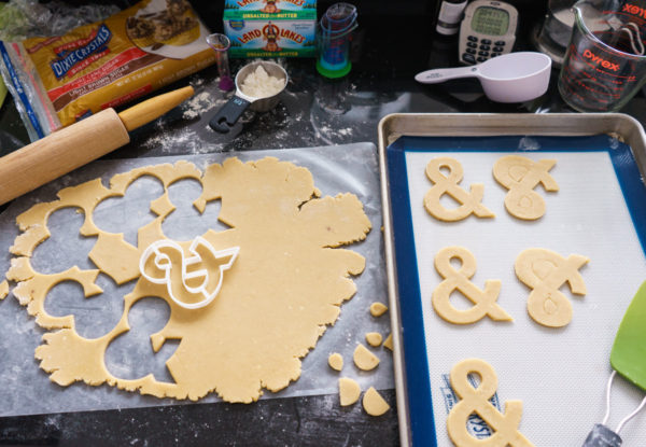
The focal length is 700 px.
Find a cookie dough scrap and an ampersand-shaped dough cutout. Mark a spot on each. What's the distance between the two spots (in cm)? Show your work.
Cookie dough scrap: at (242, 296), depth ≈ 77.9 cm
Ampersand-shaped dough cutout: at (465, 289), depth ≈ 76.8 cm
Gap across the image ≈ 24.6 cm
Depth gap = 77.9 - 76.8 = 1.1 cm
Distance = √(gap across the image² + depth gap²) = √(24.6² + 1.1²) = 24.6 cm
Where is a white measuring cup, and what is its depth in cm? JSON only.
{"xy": [502, 75], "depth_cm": 91.4}
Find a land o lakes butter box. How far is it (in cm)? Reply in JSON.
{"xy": [271, 33], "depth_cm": 93.1}
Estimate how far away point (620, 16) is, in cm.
87.6
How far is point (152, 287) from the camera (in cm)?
78.6
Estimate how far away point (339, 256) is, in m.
0.80
